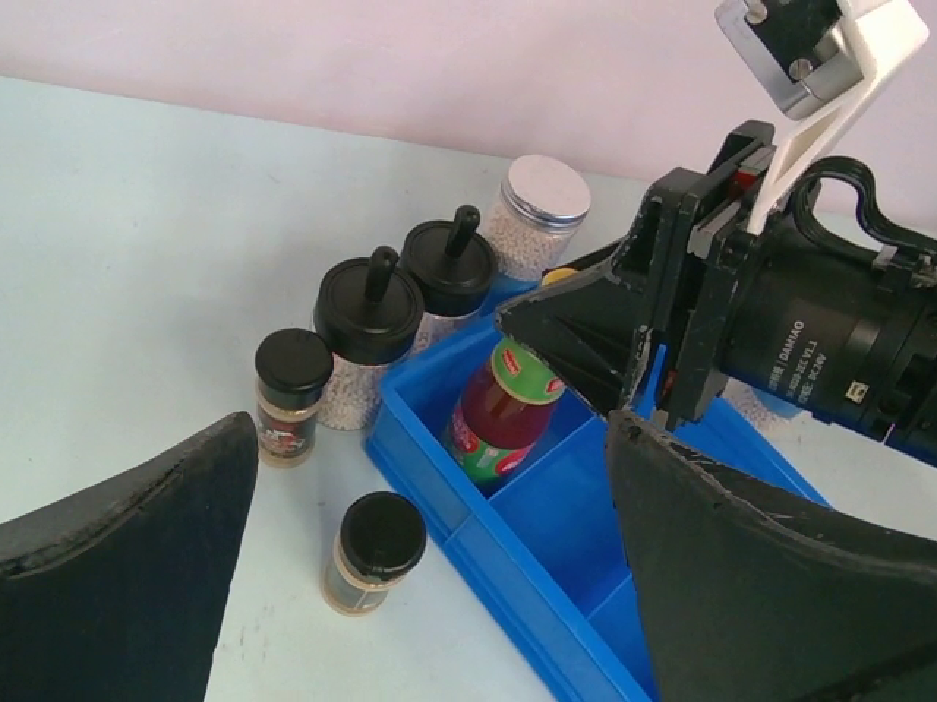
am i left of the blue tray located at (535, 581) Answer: Yes
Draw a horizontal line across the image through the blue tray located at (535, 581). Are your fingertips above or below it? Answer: Above
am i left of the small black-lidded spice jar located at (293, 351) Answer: No
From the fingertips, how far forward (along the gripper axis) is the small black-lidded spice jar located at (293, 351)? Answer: 13.2 centimeters
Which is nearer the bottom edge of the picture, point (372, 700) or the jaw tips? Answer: Point (372, 700)
